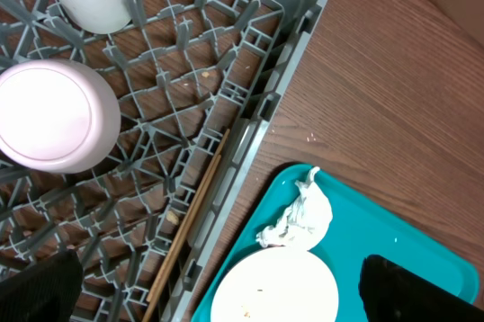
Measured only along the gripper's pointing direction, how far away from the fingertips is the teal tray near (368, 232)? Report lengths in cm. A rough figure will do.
28
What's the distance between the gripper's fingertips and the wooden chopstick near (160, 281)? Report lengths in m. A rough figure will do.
0.32
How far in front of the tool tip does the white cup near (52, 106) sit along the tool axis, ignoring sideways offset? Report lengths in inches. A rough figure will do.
7
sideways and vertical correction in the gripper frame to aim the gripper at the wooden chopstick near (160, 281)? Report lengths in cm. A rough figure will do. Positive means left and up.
8, -23
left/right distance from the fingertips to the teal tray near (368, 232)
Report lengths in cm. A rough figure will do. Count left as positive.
-22
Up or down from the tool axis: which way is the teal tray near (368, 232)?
down
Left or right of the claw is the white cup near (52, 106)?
left
